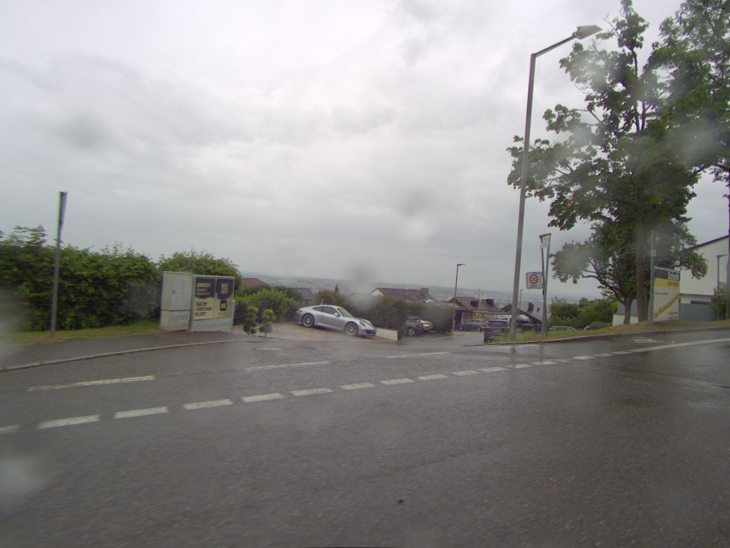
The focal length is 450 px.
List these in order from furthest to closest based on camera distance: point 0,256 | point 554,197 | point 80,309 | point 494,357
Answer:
point 554,197
point 80,309
point 0,256
point 494,357

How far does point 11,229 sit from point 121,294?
2.97 metres

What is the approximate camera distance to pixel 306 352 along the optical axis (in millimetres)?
8544

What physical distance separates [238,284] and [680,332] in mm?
13370

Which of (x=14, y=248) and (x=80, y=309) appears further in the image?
(x=80, y=309)

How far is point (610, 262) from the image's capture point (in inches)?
1249

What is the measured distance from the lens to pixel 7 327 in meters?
10.4

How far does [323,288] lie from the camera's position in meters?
27.1

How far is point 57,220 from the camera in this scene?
29.4 feet

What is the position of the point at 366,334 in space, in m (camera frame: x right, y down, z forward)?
(0.06, 2.95, 22.79)

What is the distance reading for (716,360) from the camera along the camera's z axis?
8.79 meters

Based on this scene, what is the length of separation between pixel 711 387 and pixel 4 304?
552 inches

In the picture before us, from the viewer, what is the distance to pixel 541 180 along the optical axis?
61.6 feet

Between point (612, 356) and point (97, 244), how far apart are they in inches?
506

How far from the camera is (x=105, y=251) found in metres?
12.4

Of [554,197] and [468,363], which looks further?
[554,197]

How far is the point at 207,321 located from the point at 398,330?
1419cm

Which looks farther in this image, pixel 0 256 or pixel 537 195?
pixel 537 195

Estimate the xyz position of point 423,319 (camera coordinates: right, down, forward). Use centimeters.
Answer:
(499, 379, 3879)

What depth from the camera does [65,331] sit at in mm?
9510

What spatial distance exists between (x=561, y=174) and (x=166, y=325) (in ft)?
53.5

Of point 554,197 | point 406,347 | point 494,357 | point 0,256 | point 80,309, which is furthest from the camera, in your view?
point 554,197

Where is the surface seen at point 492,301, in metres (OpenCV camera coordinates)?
(5.51, 1.13, 19.60)
